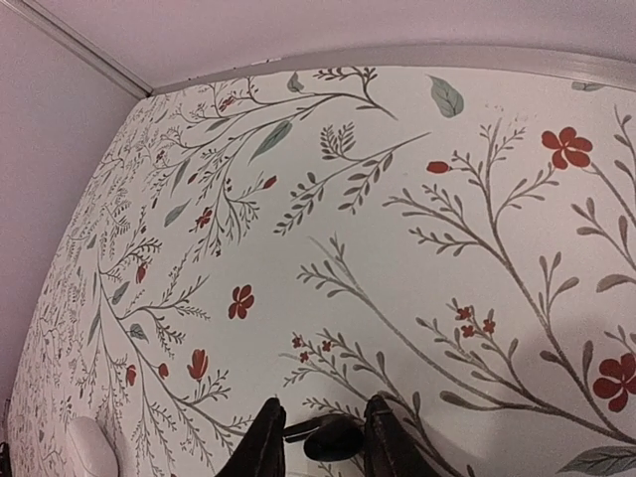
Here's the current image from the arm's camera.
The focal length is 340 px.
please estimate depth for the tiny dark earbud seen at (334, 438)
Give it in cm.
9.2
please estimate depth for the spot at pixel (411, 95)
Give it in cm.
14.0
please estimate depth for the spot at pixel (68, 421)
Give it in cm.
22.1
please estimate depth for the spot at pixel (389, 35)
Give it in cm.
17.5
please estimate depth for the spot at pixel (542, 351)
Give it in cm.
7.6
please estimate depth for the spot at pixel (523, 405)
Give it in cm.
7.2
